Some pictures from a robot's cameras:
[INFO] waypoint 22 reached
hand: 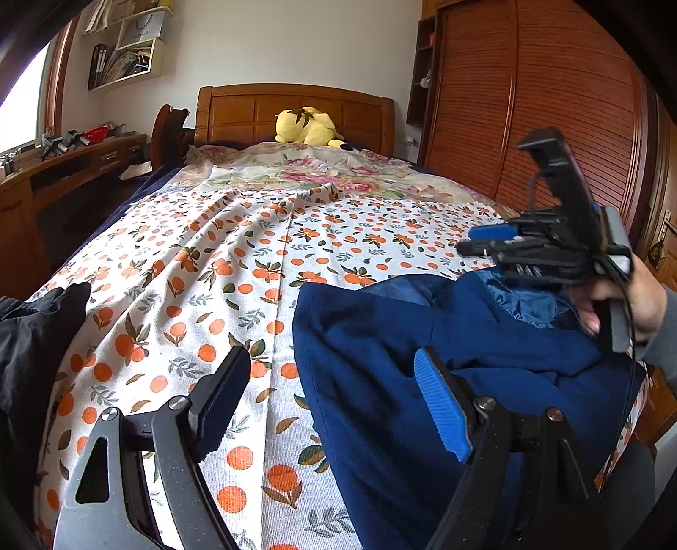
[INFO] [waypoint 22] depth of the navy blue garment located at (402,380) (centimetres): 18
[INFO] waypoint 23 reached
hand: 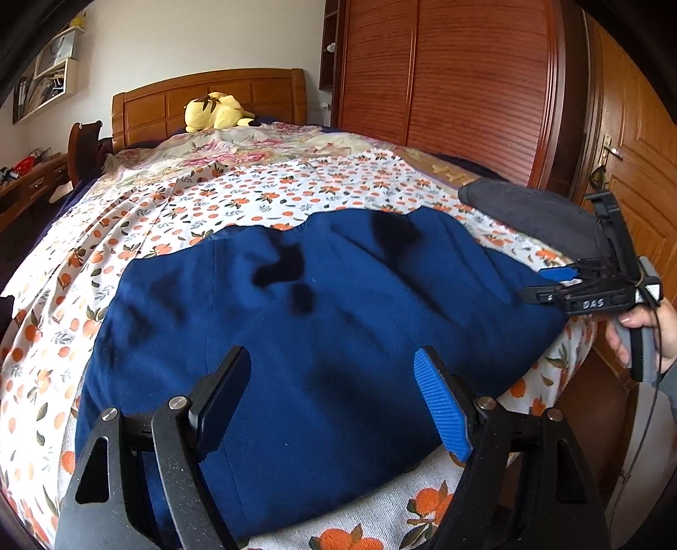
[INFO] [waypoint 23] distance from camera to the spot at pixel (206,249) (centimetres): 29
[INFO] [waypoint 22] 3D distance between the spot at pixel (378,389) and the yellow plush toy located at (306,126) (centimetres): 159
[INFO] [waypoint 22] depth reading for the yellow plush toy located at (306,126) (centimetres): 137
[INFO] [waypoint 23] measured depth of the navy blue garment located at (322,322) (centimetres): 20
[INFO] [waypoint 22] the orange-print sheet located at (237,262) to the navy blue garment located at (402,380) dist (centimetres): 28
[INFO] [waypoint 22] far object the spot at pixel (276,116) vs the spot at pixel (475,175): spot at pixel (276,116)
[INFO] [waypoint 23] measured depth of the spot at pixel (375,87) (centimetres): 111
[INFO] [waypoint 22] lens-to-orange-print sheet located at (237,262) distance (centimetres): 36
